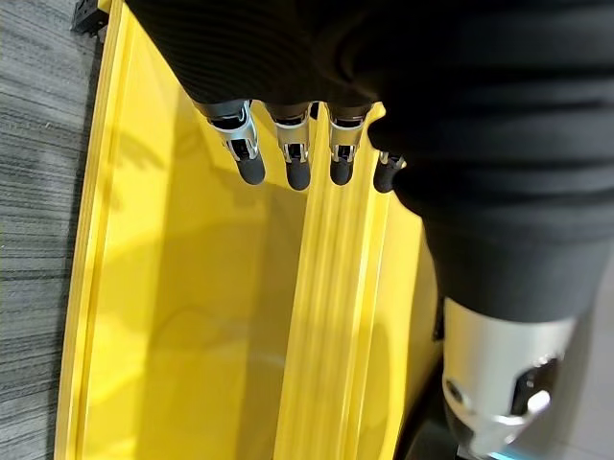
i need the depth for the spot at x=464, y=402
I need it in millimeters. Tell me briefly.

The spot at x=464, y=402 sits 74 millimeters from the camera.

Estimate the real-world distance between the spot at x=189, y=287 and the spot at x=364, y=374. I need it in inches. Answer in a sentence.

In the real scene, the spot at x=189, y=287 and the spot at x=364, y=374 are separated by 14.3 inches, point to point.

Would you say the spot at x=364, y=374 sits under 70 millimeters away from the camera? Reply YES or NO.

NO.

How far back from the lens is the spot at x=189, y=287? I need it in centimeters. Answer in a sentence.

Looking through the camera, the spot at x=189, y=287 is about 45.8 centimeters away.

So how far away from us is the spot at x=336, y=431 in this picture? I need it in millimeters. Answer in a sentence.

The spot at x=336, y=431 has a depth from the camera of 162 millimeters.

